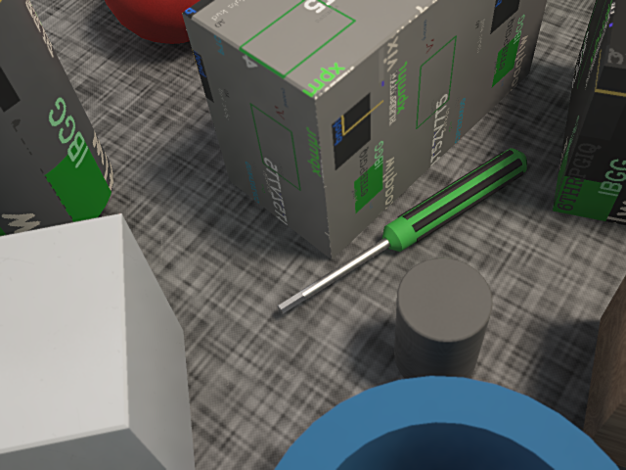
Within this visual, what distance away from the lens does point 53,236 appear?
196 millimetres

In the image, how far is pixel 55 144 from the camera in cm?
25.1

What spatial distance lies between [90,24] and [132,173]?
107 millimetres

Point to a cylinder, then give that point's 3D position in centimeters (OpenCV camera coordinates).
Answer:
[441, 319], at (3.9, 2.5, 21.2)

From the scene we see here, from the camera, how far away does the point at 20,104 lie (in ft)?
0.754

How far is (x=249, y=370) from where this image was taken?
253mm

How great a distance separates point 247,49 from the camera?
0.704ft

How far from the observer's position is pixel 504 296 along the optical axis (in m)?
0.262

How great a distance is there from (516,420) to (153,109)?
0.220 metres

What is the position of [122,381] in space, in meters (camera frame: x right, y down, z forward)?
(-0.046, 0.035, 0.171)

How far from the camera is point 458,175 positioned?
0.294 metres

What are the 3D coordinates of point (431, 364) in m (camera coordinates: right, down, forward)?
(0.038, 0.041, 0.224)

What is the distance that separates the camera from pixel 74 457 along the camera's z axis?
0.573ft

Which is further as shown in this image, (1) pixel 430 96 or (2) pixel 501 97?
(2) pixel 501 97

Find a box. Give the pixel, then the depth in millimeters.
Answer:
(350,96), 215 millimeters

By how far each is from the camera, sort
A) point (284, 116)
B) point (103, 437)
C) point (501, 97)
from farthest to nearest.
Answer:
point (501, 97) → point (284, 116) → point (103, 437)

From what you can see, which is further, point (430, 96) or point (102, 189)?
point (102, 189)

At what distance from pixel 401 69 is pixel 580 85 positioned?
9.0 cm

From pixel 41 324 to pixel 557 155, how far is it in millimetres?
215
